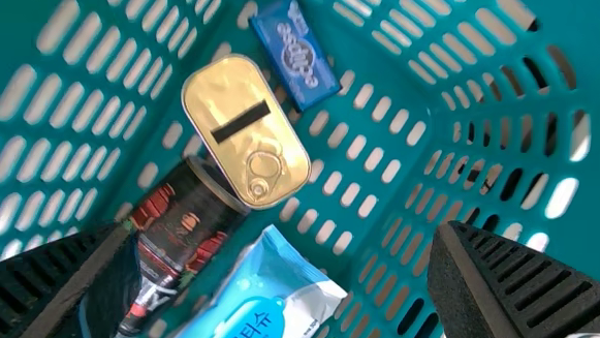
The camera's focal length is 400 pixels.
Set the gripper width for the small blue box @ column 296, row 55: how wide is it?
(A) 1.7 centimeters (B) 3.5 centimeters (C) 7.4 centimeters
B
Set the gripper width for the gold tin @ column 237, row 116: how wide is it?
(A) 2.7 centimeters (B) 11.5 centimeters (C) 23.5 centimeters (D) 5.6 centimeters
D
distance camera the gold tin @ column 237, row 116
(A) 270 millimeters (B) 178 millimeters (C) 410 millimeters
A
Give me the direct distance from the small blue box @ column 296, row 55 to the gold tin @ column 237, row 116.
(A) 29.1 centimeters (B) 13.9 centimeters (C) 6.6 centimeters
C
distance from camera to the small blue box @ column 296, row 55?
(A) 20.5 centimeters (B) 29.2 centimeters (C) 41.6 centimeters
B
